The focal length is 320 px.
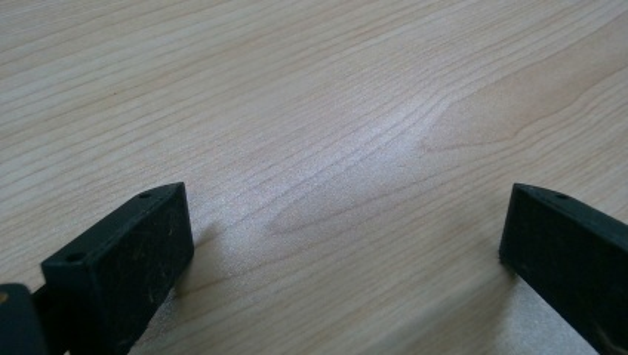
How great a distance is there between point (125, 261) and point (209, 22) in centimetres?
11.8

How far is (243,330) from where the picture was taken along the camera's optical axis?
0.292ft

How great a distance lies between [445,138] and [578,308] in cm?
6.6

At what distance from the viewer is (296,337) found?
0.09 meters

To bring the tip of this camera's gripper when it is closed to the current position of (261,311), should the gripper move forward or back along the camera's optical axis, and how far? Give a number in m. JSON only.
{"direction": "back", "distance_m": 0.022}

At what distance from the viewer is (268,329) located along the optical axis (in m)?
0.09

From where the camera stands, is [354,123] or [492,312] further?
[354,123]

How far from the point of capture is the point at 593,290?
61 millimetres

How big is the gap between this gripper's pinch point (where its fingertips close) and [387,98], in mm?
44

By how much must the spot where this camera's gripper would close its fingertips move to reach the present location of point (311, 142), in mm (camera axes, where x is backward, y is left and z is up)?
(-2, 10, 20)

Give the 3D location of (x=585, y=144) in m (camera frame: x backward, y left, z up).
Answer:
(-0.115, -0.098, 0.012)

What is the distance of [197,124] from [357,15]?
87 millimetres

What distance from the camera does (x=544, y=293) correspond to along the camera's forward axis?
7.3 centimetres

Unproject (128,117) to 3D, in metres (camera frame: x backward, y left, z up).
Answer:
(-0.120, 0.070, 0.023)

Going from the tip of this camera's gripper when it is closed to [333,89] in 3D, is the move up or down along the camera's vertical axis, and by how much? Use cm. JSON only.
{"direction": "up", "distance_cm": 4.2}

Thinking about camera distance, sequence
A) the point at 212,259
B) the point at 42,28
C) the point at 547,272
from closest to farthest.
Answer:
the point at 547,272 → the point at 212,259 → the point at 42,28

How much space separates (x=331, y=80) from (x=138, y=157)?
0.253ft

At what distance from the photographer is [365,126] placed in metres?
0.12

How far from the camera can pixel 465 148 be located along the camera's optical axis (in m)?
0.11

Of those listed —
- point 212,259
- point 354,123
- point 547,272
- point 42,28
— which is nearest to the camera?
point 547,272

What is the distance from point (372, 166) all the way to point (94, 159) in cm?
9.8

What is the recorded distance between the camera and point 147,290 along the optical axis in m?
0.07

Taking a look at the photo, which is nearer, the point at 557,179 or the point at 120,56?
the point at 557,179

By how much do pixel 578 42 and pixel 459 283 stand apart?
122 millimetres

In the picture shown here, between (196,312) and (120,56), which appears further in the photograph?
(120,56)

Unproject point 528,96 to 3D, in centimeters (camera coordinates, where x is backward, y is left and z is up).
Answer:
(-12.4, -8.3, 3.2)

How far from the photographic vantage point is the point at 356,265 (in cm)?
9.7
